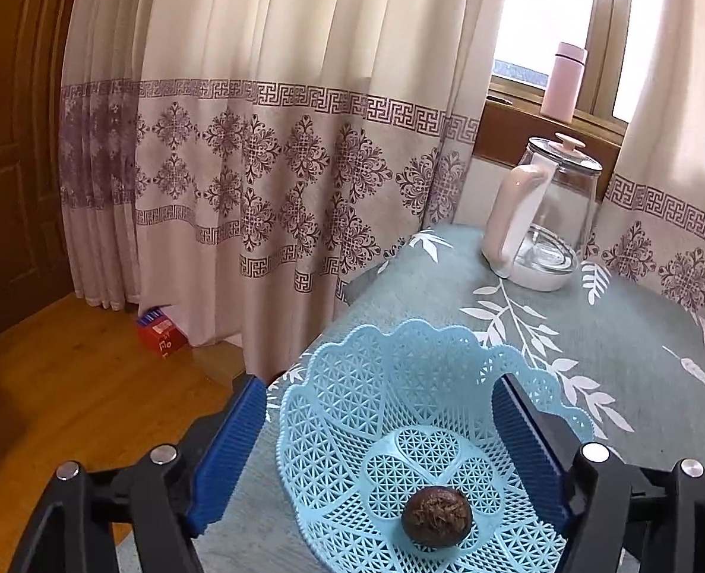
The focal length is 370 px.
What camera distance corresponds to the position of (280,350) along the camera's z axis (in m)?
1.02

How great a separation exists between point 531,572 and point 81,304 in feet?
5.61

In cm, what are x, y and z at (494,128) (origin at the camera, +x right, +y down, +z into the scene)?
(26.1, -29.7, 60.1)

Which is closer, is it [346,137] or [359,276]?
[346,137]

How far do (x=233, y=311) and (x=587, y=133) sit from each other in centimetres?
105.9

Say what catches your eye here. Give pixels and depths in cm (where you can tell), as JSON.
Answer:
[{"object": "glass kettle", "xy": [547, 217]}, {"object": "light blue lattice basket", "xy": [356, 402], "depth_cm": 24.0}]

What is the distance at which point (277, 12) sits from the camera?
22.13 inches

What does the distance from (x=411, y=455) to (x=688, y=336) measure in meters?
0.52

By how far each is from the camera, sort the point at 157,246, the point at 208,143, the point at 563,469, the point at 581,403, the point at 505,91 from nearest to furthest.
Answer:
the point at 563,469 < the point at 581,403 < the point at 505,91 < the point at 208,143 < the point at 157,246

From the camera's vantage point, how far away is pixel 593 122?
57.9 cm

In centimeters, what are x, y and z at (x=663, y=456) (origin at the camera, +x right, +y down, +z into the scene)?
(29.7, 16.7, 22.7)

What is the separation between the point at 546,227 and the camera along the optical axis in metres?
0.45

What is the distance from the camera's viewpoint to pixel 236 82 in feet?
2.51

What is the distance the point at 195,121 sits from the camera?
2.740 ft

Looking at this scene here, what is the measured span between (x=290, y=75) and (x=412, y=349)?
619 millimetres

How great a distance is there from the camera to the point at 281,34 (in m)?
0.59

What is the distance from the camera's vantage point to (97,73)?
0.82 metres

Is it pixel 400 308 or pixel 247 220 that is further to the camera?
pixel 247 220
